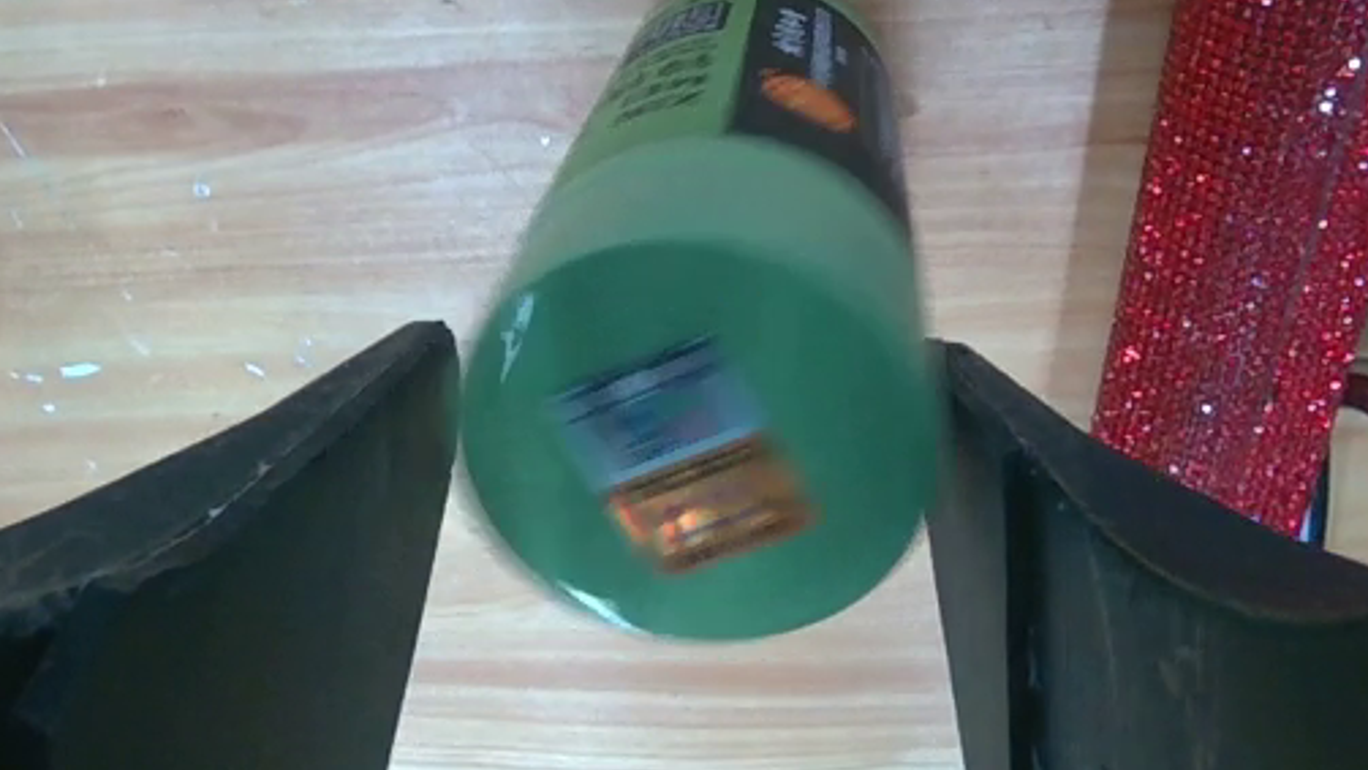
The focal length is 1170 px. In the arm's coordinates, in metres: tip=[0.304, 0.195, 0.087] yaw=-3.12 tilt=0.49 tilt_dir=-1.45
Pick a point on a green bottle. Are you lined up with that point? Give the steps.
Green bottle: pixel (703, 412)
Where the gripper would land: (681, 354)
Gap right in the picture ≈ 0.005 m
Gap up in the picture ≈ 0.013 m (as if seen from straight overhead; perspective puts the point's pixel below the landing spot)
Picture right, in the arm's axes = (cos(yaw), sin(yaw)) = (cos(-3.12), sin(-3.12)) = (-1.000, -0.022)
Picture up, in the arm's axes = (-sin(yaw), cos(yaw)) = (0.022, -1.000)
Move = gap right * picture right + gap up * picture up = 0.005 * (-1.000, -0.022) + 0.013 * (0.022, -1.000) = (-0.005, -0.013) m
Target = tip + move = (0.304, 0.195) + (-0.005, -0.013) = (0.299, 0.182) m
Length of the move = sqrt((-0.005)^2 + (-0.013)^2) = 0.014 m
Lined up (within 0.02 m)? 0.014 < 0.02, so yes
